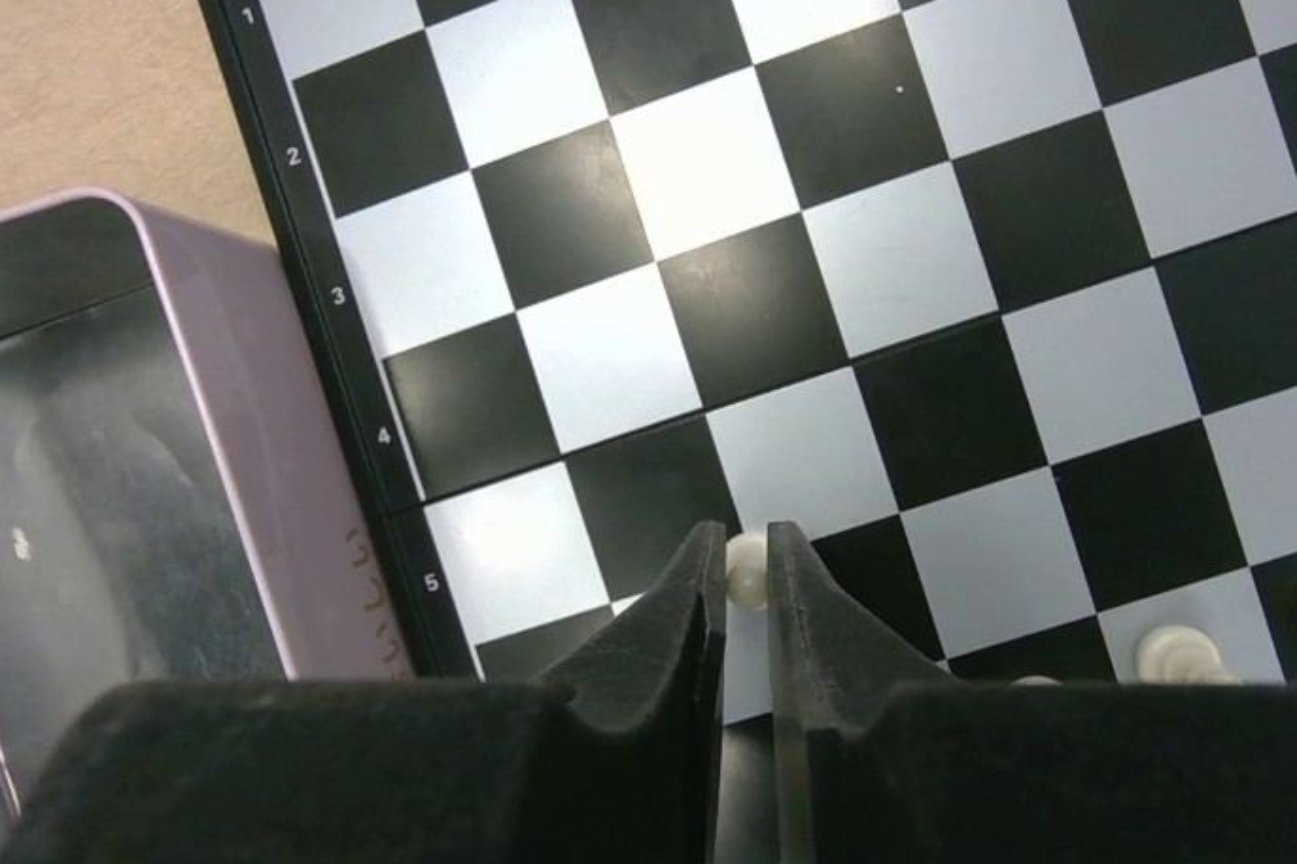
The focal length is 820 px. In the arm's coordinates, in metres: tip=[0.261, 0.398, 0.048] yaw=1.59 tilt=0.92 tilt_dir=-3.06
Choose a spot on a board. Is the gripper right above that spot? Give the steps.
Board: pixel (1020, 280)
Where the gripper would land: (755, 529)
Error right in the picture ≈ 0.054 m
Error up in the picture ≈ 0.050 m
Picture right, in the arm's axes = (cos(yaw), sin(yaw)) = (cos(1.59), sin(1.59)) = (-0.019, 1.000)
Picture up, in the arm's axes = (-sin(yaw), cos(yaw)) = (-1.000, -0.019)
Move = error right × picture right + error up × picture up = 0.054 × (-0.019, 1.000) + 0.050 × (-1.000, -0.019) = (-0.051, 0.053) m
Goal = tip + move = (0.261, 0.398) + (-0.051, 0.053) = (0.210, 0.451) m
Length of the move = √((-0.051)² + 0.053²) = 0.074 m
Lined up (within 0.02 m)? 0.074 ≥ 0.02, so no
